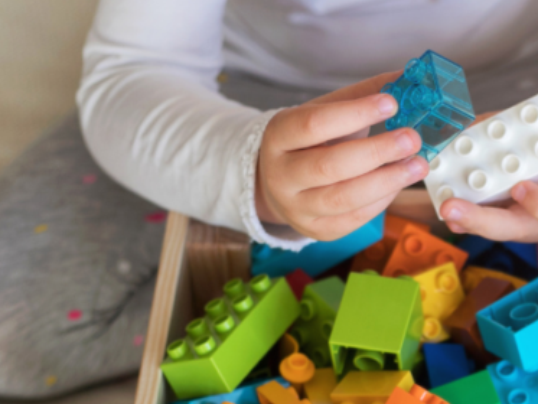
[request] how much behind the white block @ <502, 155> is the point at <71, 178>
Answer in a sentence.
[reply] Behind the white block @ <502, 155>, at a greater camera distance, sits the point at <71, 178>, by 22.4 cm.
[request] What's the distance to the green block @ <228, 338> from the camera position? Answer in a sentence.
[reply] The green block @ <228, 338> sits 66.8 cm from the camera.
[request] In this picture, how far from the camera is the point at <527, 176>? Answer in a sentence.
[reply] Relative to the camera, the point at <527, 176> sits at a depth of 64.4 cm.
